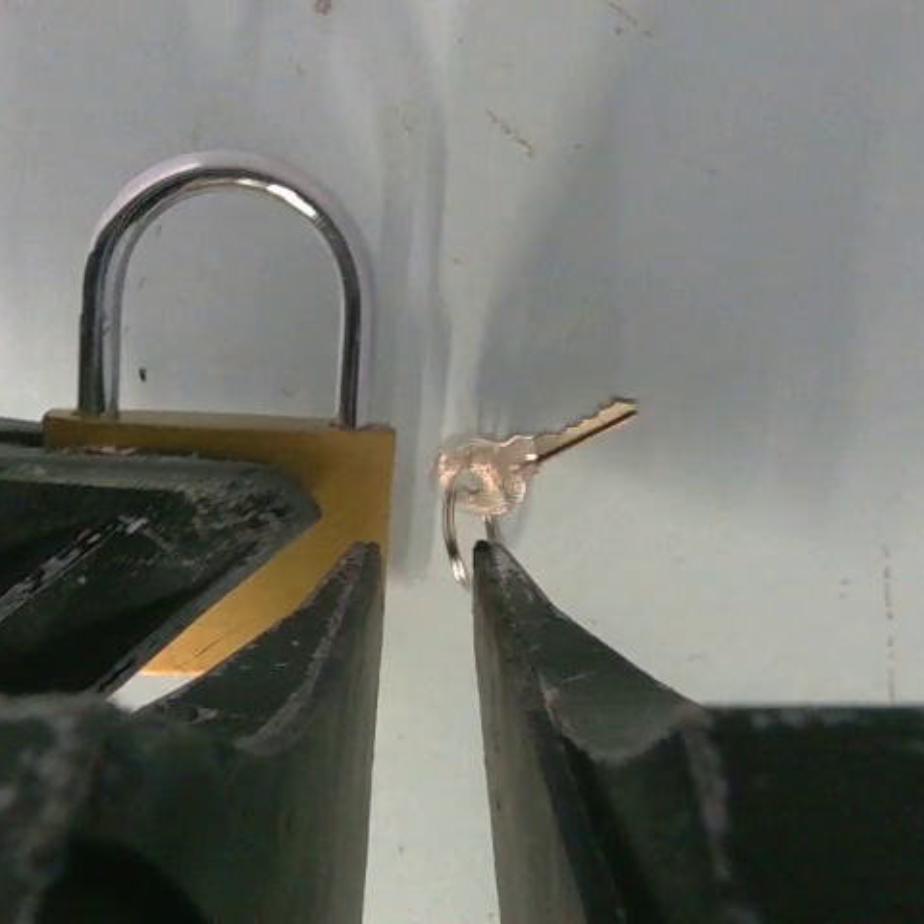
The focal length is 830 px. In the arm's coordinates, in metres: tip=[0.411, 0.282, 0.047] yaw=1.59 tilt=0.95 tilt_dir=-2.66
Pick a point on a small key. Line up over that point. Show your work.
Small key: at (538, 453)
Going straight down, the gripper lands at: (501, 539)
Error right in the image ≈ 0.008 m
Error up in the image ≈ 0.019 m
Image right, in the arm's axes = (cos(yaw), sin(yaw)) = (cos(1.59), sin(1.59)) = (-0.019, 1.000)
Image up, in the arm's axes = (-sin(yaw), cos(yaw)) = (-1.000, -0.019)
Move = error right × image right + error up × image up = 0.008 × (-0.019, 1.000) + 0.019 × (-1.000, -0.019) = (-0.019, 0.008) m
Goal = tip + move = (0.411, 0.282) + (-0.019, 0.008) = (0.392, 0.290) m
Distance to move = √((-0.019)² + 0.008²) = 0.021 m
Lined up already (within 0.02 m)? 0.021 ≥ 0.02, so no
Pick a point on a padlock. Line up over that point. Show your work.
Padlock: at (349, 472)
Going straight down, the gripper lands at: (501, 539)
Error right in the image ≈ -0.021 m
Error up in the image ≈ 0.015 m
Image right, in the arm's axes = (cos(yaw), sin(yaw)) = (cos(1.59), sin(1.59)) = (-0.019, 1.000)
Image up, in the arm's axes = (-sin(yaw), cos(yaw)) = (-1.000, -0.019)
Move = error right × image right + error up × image up = -0.021 × (-0.019, 1.000) + 0.015 × (-1.000, -0.019) = (-0.015, -0.021) m
Goal = tip + move = (0.411, 0.282) + (-0.015, -0.021) = (0.396, 0.261) m
Distance to move = √((-0.015)² + (-0.021)²) = 0.026 m
Lined up already (within 0.02 m)? 0.026 ≥ 0.02, so no
